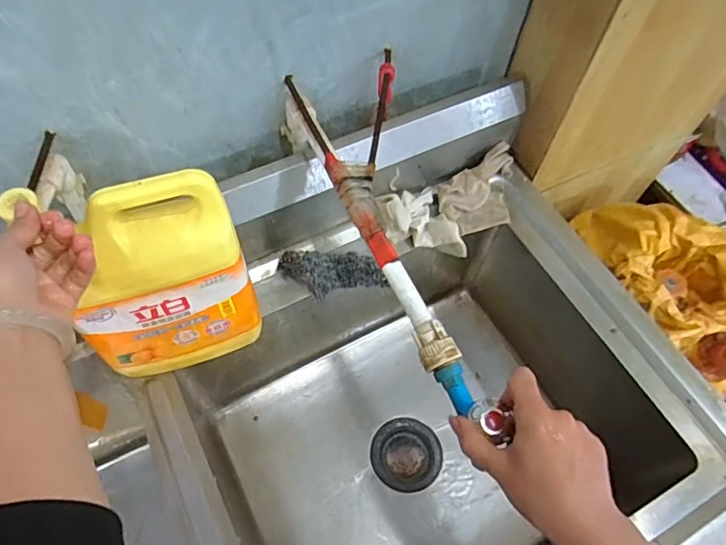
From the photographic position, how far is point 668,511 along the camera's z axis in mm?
619

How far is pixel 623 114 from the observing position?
834 mm

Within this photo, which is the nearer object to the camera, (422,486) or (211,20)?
(211,20)

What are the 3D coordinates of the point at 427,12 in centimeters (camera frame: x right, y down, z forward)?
(8.0, -32.1, 65.6)

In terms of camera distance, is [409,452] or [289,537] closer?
[289,537]

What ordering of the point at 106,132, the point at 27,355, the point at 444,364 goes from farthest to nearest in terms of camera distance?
the point at 106,132 → the point at 444,364 → the point at 27,355

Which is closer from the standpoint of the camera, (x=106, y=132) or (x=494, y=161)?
(x=106, y=132)

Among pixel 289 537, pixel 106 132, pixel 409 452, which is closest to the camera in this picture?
pixel 106 132

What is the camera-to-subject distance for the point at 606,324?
72.6 centimetres

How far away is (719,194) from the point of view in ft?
3.688

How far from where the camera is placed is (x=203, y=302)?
1.851 ft

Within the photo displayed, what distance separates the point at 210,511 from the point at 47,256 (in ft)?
1.089

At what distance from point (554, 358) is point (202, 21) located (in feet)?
2.215

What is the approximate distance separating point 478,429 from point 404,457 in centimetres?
49.8

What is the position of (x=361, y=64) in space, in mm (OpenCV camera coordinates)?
(-1, -267, 681)

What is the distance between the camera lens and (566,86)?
72.8 centimetres

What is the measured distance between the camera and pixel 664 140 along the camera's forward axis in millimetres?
976

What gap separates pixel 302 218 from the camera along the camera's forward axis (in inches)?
28.83

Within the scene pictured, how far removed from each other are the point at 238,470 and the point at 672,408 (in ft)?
2.061

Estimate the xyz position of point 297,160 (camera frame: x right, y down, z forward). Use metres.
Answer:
(-0.082, -0.139, 0.662)

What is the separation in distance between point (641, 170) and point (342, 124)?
643mm

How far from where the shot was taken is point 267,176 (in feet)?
2.149

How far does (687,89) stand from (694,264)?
28.9 centimetres
